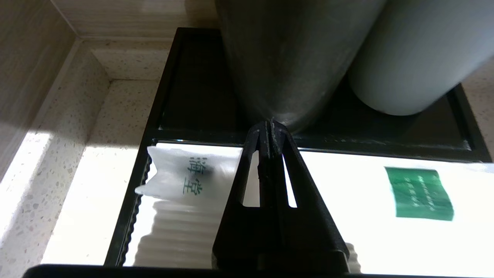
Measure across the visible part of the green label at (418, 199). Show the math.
Physical size ≈ 2.9 cm
Opposite edges: (417, 218), (420, 168)
Size in pixels = sqrt((420 - 417)^2 + (218 - 168)^2) = 50 px
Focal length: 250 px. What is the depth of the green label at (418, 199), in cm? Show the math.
Depth = focal length * physical size / size in pixels = 250 * 2.9 / 50 = 14.5 cm
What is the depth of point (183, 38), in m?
0.218
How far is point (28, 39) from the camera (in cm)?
20.2
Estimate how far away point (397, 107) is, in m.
0.170
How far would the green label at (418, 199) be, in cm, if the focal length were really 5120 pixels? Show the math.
Depth = focal length * physical size / size in pixels = 5120 * 2.9 / 50 = 297.0 cm
